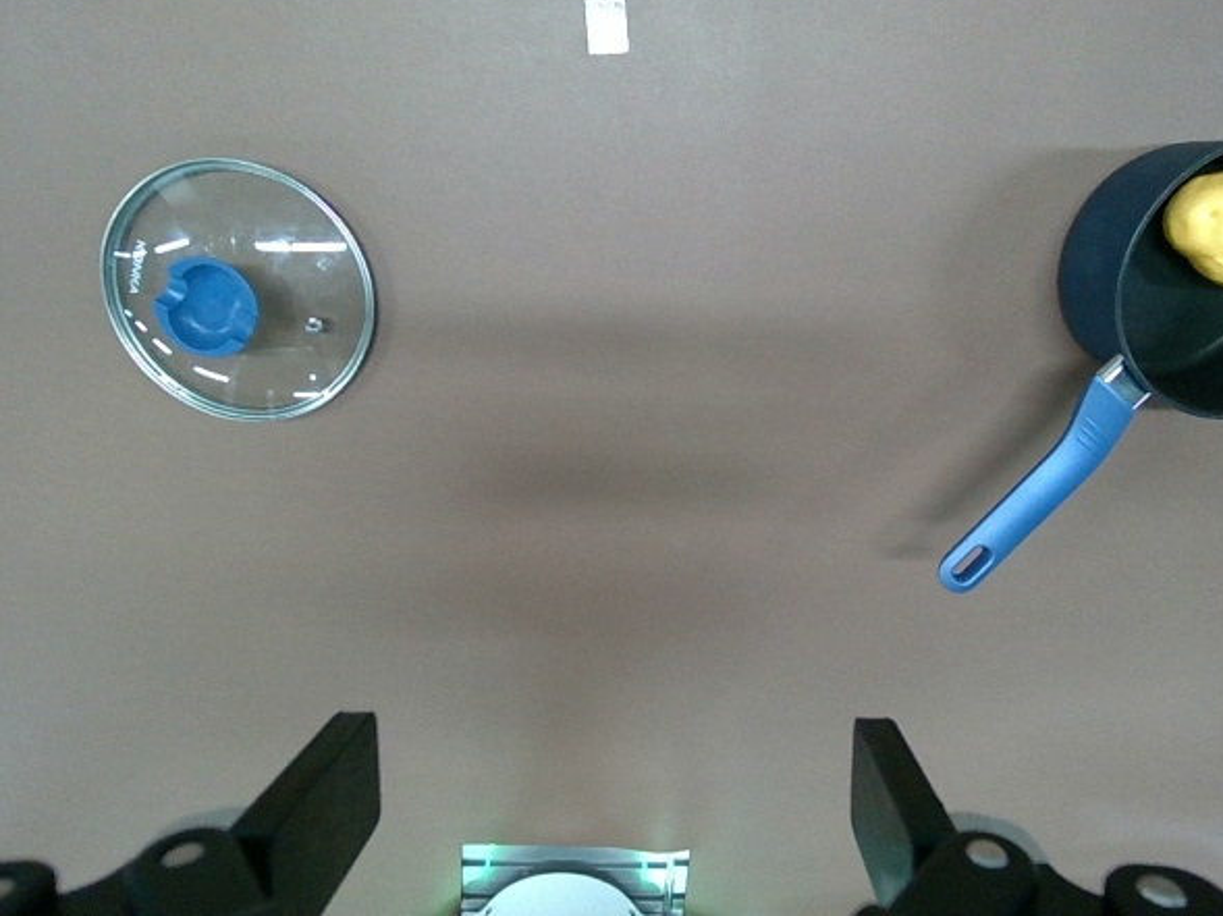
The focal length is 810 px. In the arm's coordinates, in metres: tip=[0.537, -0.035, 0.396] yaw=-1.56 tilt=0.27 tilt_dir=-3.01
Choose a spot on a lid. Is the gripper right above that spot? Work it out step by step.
Lid: at (237, 283)
Going straight down, the gripper lands at: (633, 314)
Gap right in the picture ≈ -0.235 m
Gap up in the picture ≈ 0.038 m
Picture right, in the arm's axes = (cos(yaw), sin(yaw)) = (cos(-1.56), sin(-1.56)) = (0.011, -1.000)
Picture up, in the arm's axes = (-sin(yaw), cos(yaw)) = (1.000, 0.011)
Move = gap right × picture right + gap up × picture up = -0.235 × (0.011, -1.000) + 0.038 × (1.000, 0.011) = (0.035, 0.235) m
Target = tip + move = (0.537, -0.035) + (0.035, 0.235) = (0.572, 0.200) m
Distance to move = √(0.035² + 0.235²) = 0.238 m
Lined up (within 0.02 m)? 0.238 ≥ 0.02, so no
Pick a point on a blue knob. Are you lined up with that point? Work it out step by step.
Blue knob: at (204, 308)
Going straight down, the gripper lands at: (633, 314)
Gap right in the picture ≈ -0.259 m
Gap up in the picture ≈ 0.023 m
Picture right, in the arm's axes = (cos(yaw), sin(yaw)) = (cos(-1.56), sin(-1.56)) = (0.011, -1.000)
Picture up, in the arm's axes = (-sin(yaw), cos(yaw)) = (1.000, 0.011)
Move = gap right × picture right + gap up × picture up = -0.259 × (0.011, -1.000) + 0.023 × (1.000, 0.011) = (0.020, 0.259) m
Target = tip + move = (0.537, -0.035) + (0.020, 0.259) = (0.557, 0.224) m
Distance to move = √(0.020² + 0.259²) = 0.260 m
Lined up (within 0.02 m)? 0.260 ≥ 0.02, so no
